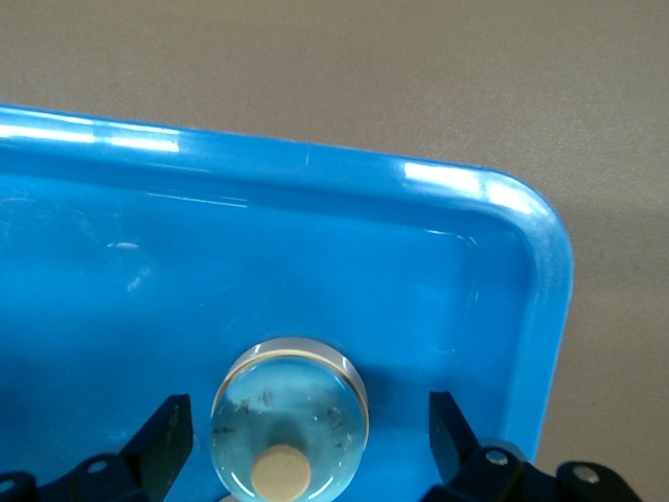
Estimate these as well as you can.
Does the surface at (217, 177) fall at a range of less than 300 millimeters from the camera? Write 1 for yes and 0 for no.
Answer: 1
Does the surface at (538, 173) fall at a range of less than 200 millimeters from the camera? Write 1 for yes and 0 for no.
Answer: 1
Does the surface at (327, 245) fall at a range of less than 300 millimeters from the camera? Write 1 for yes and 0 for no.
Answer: 1
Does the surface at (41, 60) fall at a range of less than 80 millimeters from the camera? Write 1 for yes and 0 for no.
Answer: 0
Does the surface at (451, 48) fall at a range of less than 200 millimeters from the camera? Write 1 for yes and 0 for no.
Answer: 1
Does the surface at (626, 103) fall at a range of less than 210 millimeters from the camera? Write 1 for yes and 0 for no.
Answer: 1
